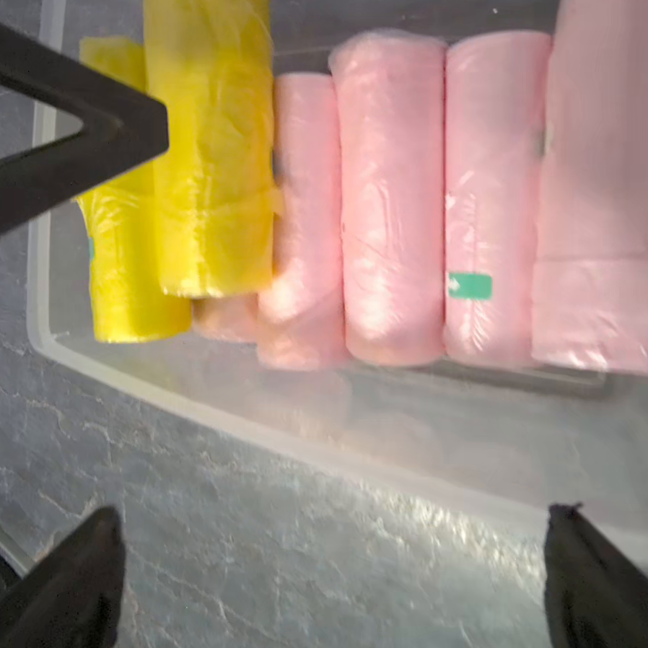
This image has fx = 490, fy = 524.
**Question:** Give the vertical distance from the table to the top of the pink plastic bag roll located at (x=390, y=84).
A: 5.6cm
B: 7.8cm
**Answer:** A

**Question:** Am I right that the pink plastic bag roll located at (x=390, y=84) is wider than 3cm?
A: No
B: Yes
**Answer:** B

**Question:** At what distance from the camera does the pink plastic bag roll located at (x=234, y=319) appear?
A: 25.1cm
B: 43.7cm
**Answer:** A

